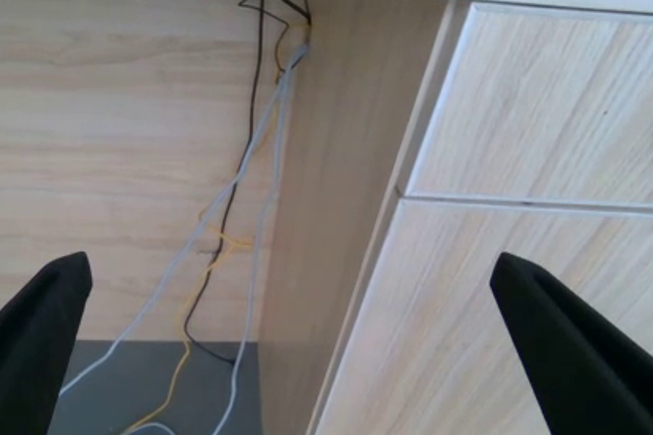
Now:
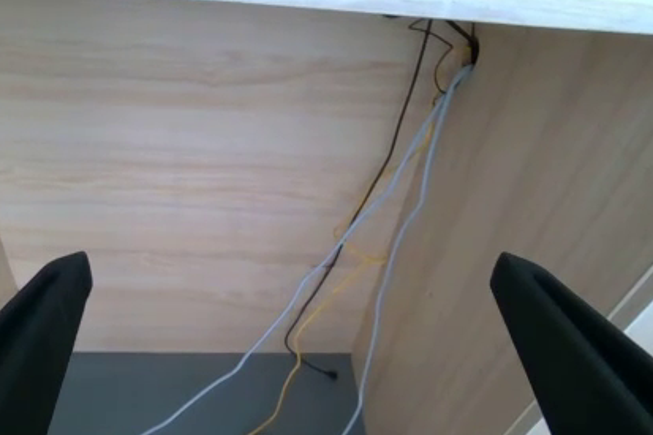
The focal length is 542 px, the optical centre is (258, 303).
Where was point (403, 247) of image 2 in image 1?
[280, 232]
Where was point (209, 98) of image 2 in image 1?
[59, 79]
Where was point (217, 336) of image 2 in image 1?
[117, 323]
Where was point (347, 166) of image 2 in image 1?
[213, 149]
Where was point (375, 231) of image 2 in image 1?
[256, 217]
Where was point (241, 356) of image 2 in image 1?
[143, 344]
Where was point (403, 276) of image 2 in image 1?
[279, 261]
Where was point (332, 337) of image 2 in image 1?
[236, 326]
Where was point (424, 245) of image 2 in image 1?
[287, 229]
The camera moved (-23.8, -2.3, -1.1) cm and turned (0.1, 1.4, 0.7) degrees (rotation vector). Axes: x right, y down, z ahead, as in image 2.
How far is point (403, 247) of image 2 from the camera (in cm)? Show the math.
Match in image 1: (280, 232)
Lens distortion: small
Without the rotation = (280, 232) rotated by (-0.1, -1.4, -0.7) degrees = (266, 233)
Parallax in x = 266 - 403 = -137 px
Pixels from centre = 266 - 258 = 8 px
Depth = (focal length * move right - pixels from centre * move ahead) / parallax = (542 * (-23.8) - 8 * (-1.1)) / (-137) = (-12899.6 - (-8.8)) / (-137) = -12890.8 / (-137) = 94.1 cm
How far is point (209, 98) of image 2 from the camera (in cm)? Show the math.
Match in image 1: (59, 79)
Lens distortion: small
Without the rotation = (59, 79) rotated by (-0.1, -1.4, -0.7) degrees = (41, 81)
Parallax in x = 41 - 209 = -168 px
Pixels from centre = 41 - 258 = -217 px
Depth = (focal length * move right - pixels from centre * move ahead) / parallax = (542 * (-23.8) - (-217) * (-1.1)) / (-168) = (-12899.6 - 238.7) / (-168) = -13138.3 / (-168) = 78.2 cm
